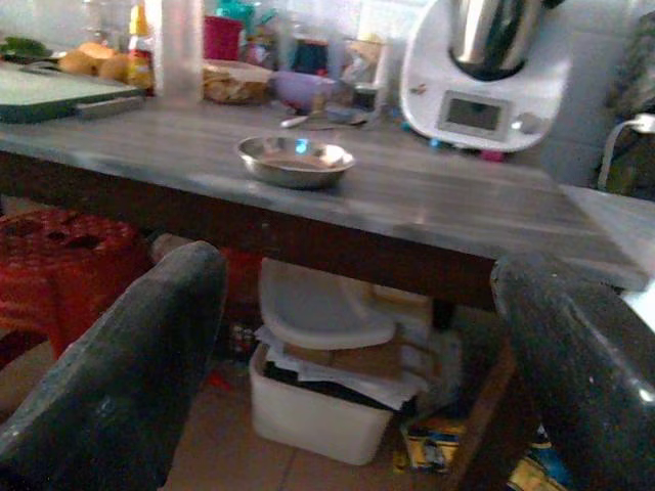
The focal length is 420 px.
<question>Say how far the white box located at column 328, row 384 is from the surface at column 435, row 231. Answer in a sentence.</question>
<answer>The actual distance between the white box located at column 328, row 384 and the surface at column 435, row 231 is close to 0.492 m.</answer>
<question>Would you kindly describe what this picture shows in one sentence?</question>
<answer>Two dark gripper fingers point towards a kitchen counter holding a shallow metal dish, a white appliance and assorted kitchen items, with a red stool and a white bin of papers below.</answer>
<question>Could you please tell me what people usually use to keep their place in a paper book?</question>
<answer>A bookmark.</answer>
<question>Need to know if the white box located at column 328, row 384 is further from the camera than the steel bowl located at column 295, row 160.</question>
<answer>yes</answer>
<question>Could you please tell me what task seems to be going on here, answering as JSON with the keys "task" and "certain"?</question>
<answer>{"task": "possibly approaching a shallow metal dish on a kitchen counter", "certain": false}</answer>
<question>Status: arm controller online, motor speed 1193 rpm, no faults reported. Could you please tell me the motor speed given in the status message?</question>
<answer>The motor speed is 1193 rpm.</answer>
